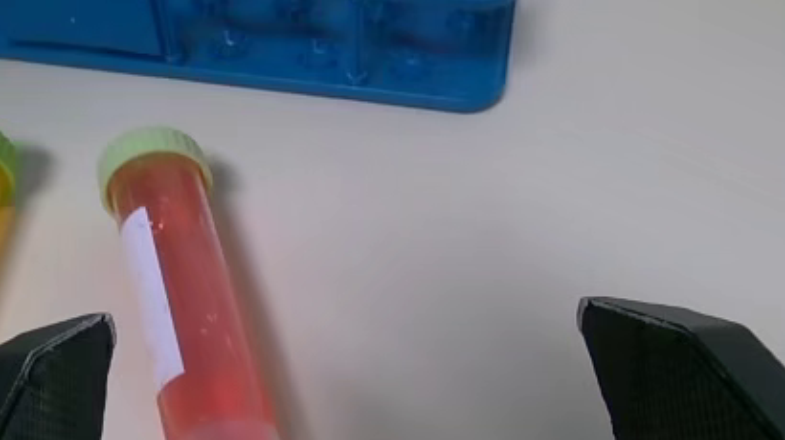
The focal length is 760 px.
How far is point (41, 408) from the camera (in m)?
0.077
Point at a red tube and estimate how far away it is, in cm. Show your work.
Location: (198, 331)
Endpoints: (146, 336), (242, 310)
Size in pixels = sqrt((242 - 146)^2 + (336 - 310)^2) = 99 px
Actual size: about 2.7 cm
Distance = focal length * actual size / size in pixels = 760 * 2.7 / 99 = 20.7 cm
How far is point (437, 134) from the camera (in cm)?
27.3
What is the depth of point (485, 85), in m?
0.274
